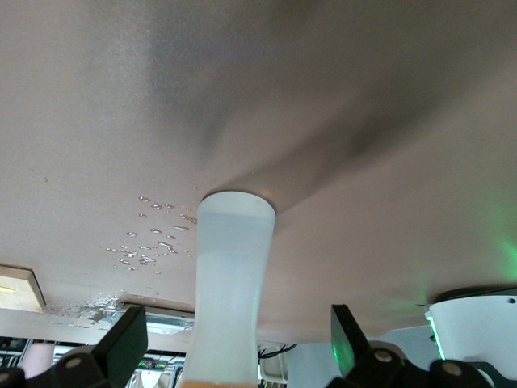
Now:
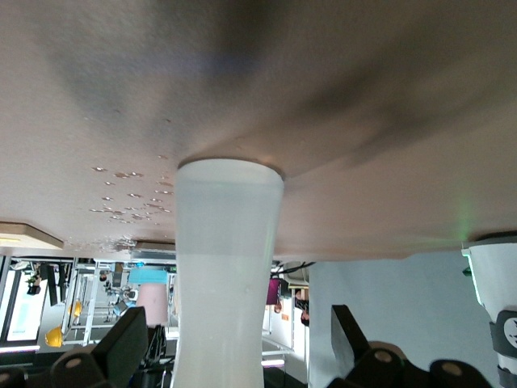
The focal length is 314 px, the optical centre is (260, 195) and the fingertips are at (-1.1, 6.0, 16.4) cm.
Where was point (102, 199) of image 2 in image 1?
[126, 234]
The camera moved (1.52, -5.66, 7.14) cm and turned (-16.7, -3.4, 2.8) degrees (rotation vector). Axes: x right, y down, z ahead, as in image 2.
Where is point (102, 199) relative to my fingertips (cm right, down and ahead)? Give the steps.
Same point in image 1: (126, 234)
Lens distortion: small
With the camera's turn undone = (126, 234) rotated by (16.7, 3.4, -2.8) degrees = (147, 148)
Disparity in y = 148 − 199 = -51 px
Pixels from centre = 148 − 195 = -47 px
Depth = (focal length × move down − pixels from centre × move ahead) / disparity = (314 × (-5.66) − (-47) × 7.14) / (-51) = (-1777.24 − (-335.58)) / (-51) = -1441.66 / (-51) = 28.3 cm
Right of the camera = (x − centre x) × depth / focal length = (102 − 260) × 28.3 / 314 = -14.2 cm
Down from the camera = (y − centre y) × depth / focal length = (199 − 195) × 28.3 / 314 = 0.4 cm
Offset = (right, down, depth) − fingertips = (-14.2, 0.4, 28.3) − (-1.1, 6.0, 16.4) = (-13.1, -5.6, 11.9) cm
Between the fingers? no
